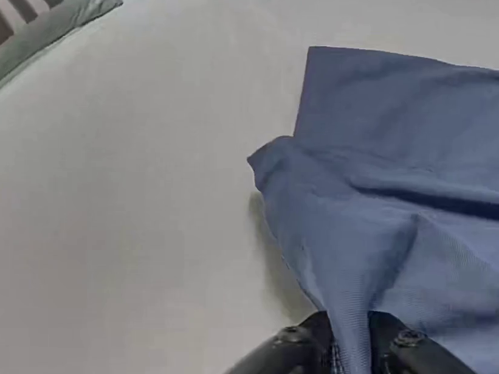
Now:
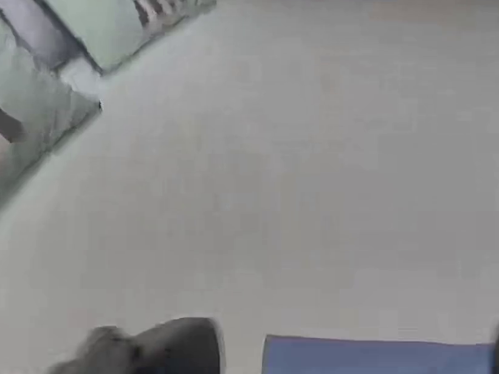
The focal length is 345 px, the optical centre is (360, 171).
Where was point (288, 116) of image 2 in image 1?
[287, 6]
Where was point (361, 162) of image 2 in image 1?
[343, 30]
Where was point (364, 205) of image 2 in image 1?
[343, 49]
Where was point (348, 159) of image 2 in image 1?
[333, 28]
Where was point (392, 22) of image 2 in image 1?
out of view
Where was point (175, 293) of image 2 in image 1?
[190, 86]
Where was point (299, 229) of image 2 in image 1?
[292, 57]
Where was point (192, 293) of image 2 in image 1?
[205, 85]
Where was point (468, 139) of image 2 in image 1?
[429, 29]
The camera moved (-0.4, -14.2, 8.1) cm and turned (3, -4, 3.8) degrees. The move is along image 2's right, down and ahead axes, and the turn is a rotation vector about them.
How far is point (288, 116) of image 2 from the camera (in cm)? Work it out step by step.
Match in image 1: (287, 6)
Lens distortion: too large to triangulate
Depth by eye ≈ 38.7 cm
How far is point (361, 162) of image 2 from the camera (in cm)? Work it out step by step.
Match in image 1: (343, 30)
Lens distortion: too large to triangulate
Depth by eye ≈ 32.9 cm
